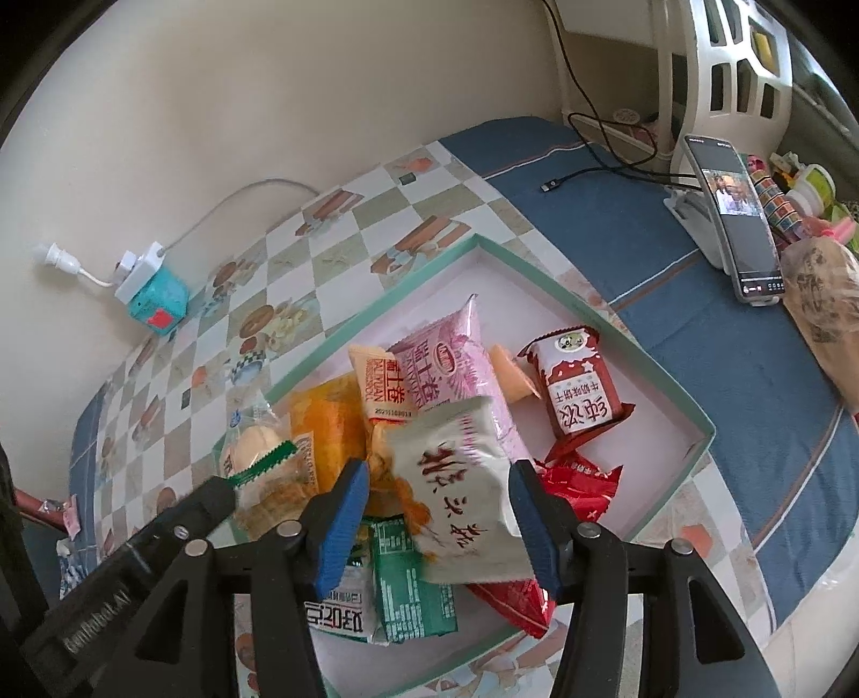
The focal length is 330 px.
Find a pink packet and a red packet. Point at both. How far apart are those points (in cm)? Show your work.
Pink packet: at (456, 370), depth ≈ 15.9 cm
Red packet: at (577, 386), depth ≈ 17.7 cm
Difference across the image ≈ 7.2 cm
Depth difference = 17.7 - 15.9 = 1.8 cm
Total distance = √(difference across the image² + depth difference²) = √(7.2² + 1.8²) = 7.4 cm
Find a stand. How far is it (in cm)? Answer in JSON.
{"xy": [700, 227], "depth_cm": 22.2}
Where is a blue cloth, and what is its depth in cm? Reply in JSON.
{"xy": [671, 279], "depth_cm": 21.7}
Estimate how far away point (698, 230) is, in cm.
22.3
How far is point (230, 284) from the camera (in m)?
0.394
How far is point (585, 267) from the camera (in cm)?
24.3
